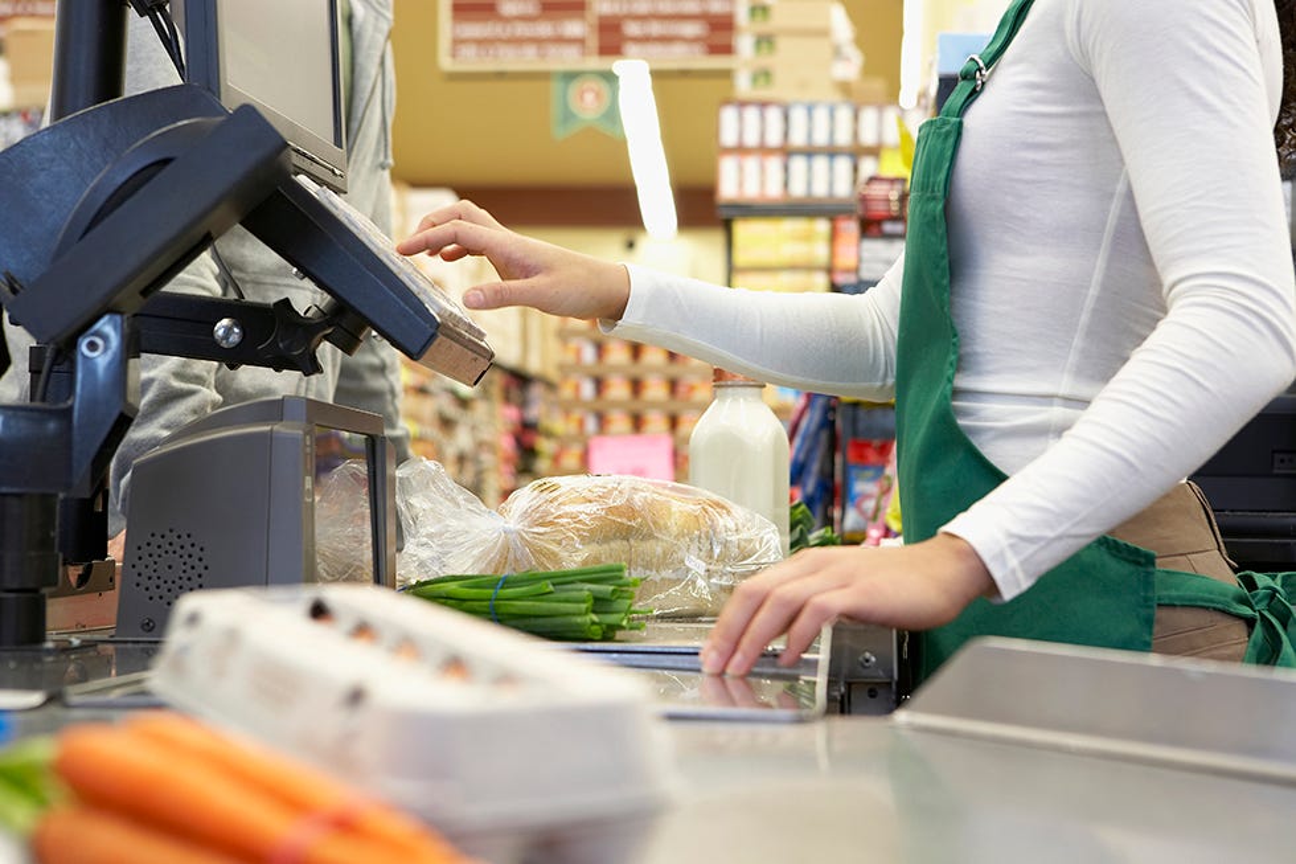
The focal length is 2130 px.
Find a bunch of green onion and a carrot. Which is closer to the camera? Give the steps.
Bunch of green onion: at (545, 601), depth ≈ 166.0 cm
Carrot: at (292, 782), depth ≈ 94.1 cm
Comparison: 94.1 < 166.0
Closer: carrot
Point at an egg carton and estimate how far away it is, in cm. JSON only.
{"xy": [429, 711], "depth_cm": 95.4}
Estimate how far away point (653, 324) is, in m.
1.982
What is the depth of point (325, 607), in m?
1.088
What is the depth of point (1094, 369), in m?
1.686
